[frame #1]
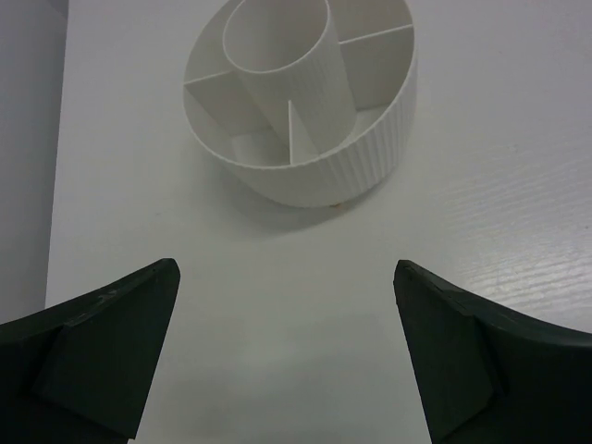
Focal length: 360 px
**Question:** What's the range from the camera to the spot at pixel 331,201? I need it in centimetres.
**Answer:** 25.4

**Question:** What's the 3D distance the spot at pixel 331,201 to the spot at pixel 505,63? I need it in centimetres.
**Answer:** 16.9

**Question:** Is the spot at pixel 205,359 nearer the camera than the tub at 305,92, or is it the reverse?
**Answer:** tub at 305,92

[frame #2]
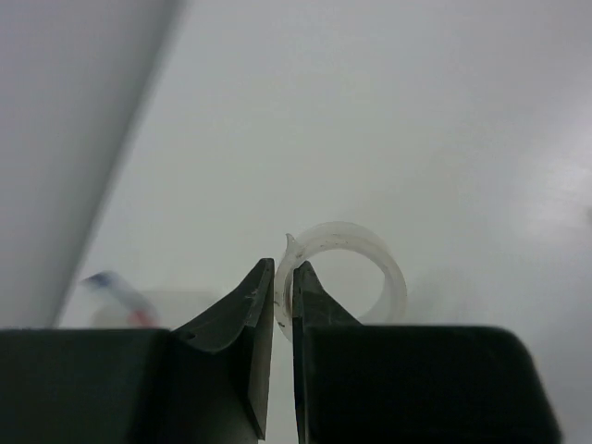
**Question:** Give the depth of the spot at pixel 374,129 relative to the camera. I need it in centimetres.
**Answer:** 28.8

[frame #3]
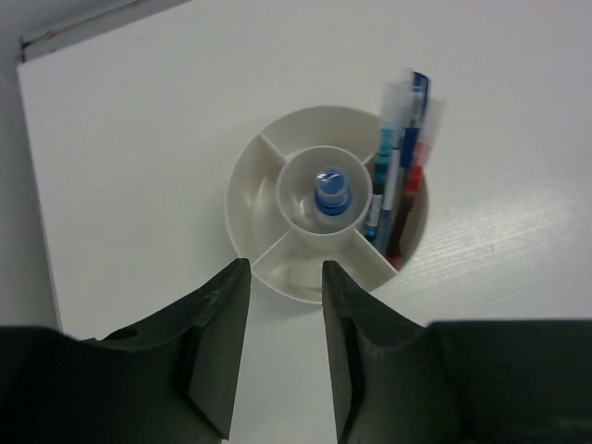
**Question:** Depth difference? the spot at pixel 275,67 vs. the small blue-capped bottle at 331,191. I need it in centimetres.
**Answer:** 18.7

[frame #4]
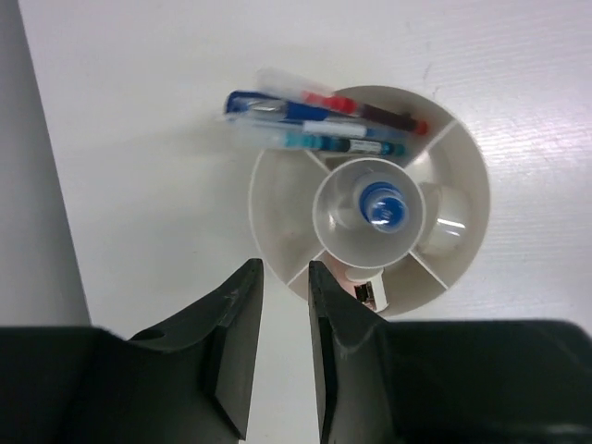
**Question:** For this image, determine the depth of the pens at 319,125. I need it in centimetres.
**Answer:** 20.8

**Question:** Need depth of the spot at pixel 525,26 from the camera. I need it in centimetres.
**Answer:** 26.9

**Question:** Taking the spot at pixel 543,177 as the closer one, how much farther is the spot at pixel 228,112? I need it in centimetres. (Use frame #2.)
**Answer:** 17.2

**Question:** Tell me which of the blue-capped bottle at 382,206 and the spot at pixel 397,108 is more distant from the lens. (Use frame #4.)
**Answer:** spot at pixel 397,108

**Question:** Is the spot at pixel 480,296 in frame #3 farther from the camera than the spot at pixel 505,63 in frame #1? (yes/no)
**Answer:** yes

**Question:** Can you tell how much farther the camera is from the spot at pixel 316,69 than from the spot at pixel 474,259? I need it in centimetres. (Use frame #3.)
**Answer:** 5.4

